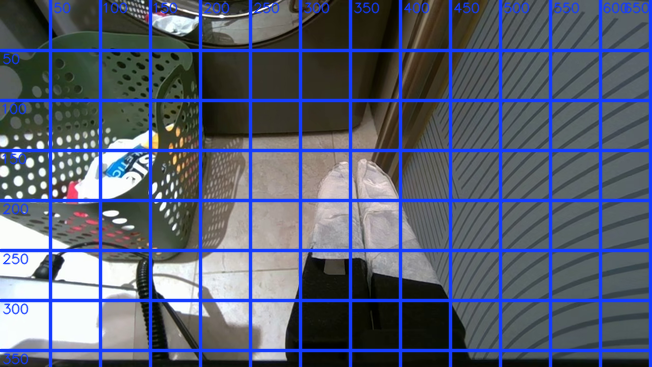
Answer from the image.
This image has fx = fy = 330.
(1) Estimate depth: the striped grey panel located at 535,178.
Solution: roughly 237 mm
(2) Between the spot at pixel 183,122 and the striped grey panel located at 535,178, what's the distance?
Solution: roughly 564 mm
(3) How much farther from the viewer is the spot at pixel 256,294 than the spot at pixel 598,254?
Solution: roughly 492 mm
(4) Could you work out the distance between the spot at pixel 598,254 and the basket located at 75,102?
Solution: roughly 866 mm
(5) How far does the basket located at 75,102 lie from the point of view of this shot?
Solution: roughly 678 mm
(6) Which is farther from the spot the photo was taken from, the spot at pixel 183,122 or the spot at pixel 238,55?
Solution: the spot at pixel 238,55
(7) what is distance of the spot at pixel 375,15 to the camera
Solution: roughly 664 mm
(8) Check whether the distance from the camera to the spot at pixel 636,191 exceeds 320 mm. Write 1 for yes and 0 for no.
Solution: 0
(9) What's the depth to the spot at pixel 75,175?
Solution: roughly 676 mm
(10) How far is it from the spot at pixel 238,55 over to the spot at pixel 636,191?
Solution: roughly 687 mm
